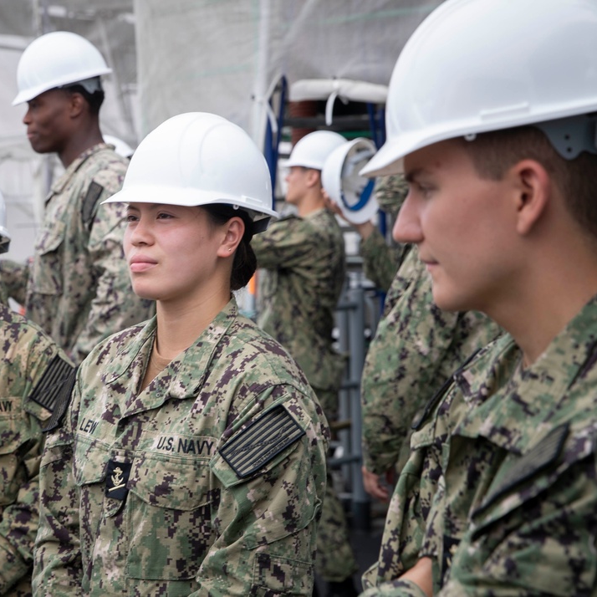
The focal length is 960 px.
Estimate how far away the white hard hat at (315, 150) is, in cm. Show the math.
Endpoints: (283, 165), (346, 141)
True span ≈ 39.2 cm
Span in the image = sqrt((346 - 283)^2 + (165 - 141)^2) = 67 px
Depth = focal length * true span / span in the image = 960 * 39.2 / 67 = 561.7 cm
